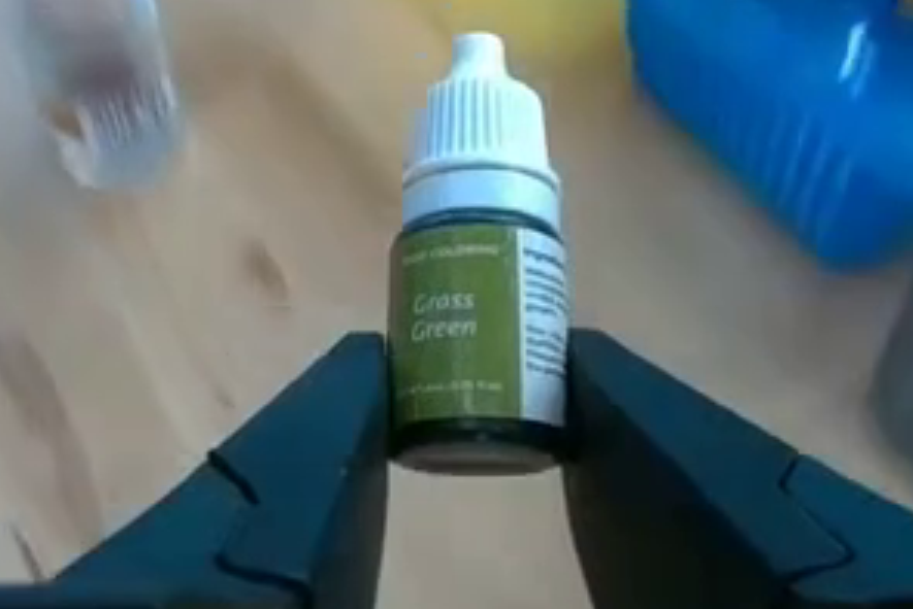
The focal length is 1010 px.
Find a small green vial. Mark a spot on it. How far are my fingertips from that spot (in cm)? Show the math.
Where the fingertips would meet: at (492, 384), depth ~ 10.9 cm
Small green vial: at (471, 326), depth ~ 9.4 cm
Forward = object depth - fingertip depth = 9.4 - 10.9 = -1.5 cm
Right of the fingertips ~ -0.3 cm
Down from the fingertips ~ -0.8 cm
Straight-line distance = sqrt(forward**2 + right**2 + down**2) = sqrt((-1.5)**2 + (-0.3)**2 + (-0.8)**2) = 1.7 cm
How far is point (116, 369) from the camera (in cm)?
25.5
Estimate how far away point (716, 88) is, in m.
0.267
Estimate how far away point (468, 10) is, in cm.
31.5
